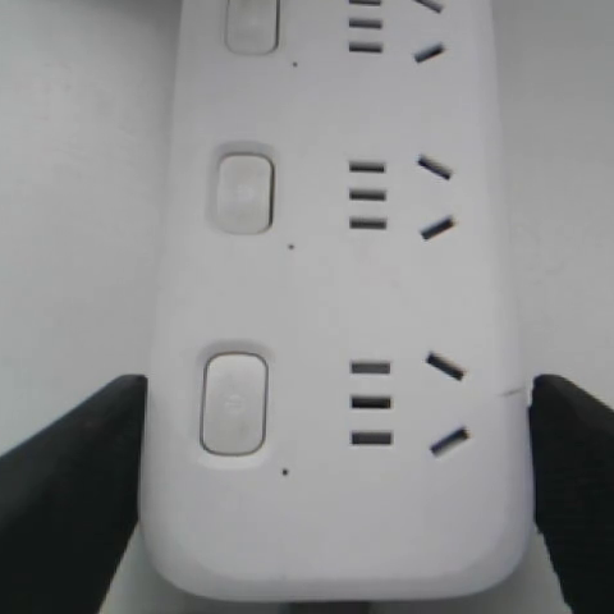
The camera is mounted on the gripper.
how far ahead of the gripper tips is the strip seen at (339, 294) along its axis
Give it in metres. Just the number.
0.011
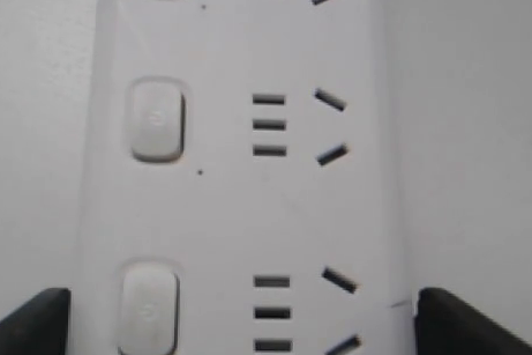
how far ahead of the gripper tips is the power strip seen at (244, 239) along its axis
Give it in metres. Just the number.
0.007
